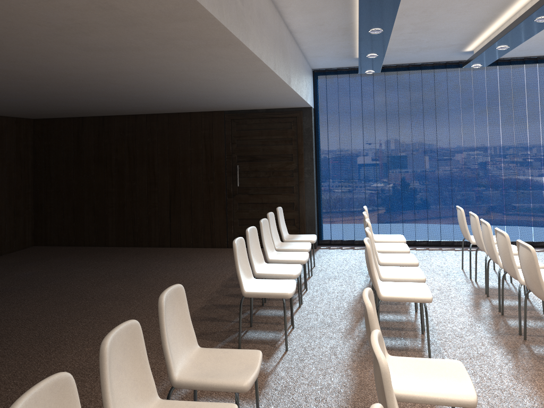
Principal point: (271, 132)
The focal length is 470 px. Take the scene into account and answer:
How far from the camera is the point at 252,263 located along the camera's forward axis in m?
4.71

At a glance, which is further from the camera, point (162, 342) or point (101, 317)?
point (101, 317)

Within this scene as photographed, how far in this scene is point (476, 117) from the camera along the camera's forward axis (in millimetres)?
7824

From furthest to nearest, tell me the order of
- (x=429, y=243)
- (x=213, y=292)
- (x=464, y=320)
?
(x=429, y=243)
(x=213, y=292)
(x=464, y=320)

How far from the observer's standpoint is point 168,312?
2737 millimetres

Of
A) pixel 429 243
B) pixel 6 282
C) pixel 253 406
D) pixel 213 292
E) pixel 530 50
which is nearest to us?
pixel 253 406

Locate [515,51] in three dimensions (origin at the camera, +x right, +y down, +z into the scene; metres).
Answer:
(3.80, -1.25, 7.26)

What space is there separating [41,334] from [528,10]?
5.61m

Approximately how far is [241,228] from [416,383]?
5.99 meters

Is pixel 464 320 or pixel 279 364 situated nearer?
pixel 279 364

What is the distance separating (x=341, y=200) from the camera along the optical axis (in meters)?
8.16

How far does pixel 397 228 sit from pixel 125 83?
17.3 ft

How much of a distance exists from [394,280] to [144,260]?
14.8 ft

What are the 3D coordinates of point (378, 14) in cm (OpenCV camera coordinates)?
(97, -107, 424)

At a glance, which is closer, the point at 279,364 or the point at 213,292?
the point at 279,364

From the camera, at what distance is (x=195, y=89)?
5.54 metres

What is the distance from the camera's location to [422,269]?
649cm

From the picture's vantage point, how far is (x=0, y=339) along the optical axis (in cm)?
438

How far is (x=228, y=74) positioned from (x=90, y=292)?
11.1 ft

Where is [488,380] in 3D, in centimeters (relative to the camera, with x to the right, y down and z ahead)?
(157, 180, 337)

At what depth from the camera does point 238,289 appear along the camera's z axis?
579 centimetres

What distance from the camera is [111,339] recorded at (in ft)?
6.80

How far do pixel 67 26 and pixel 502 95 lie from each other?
7.12 meters
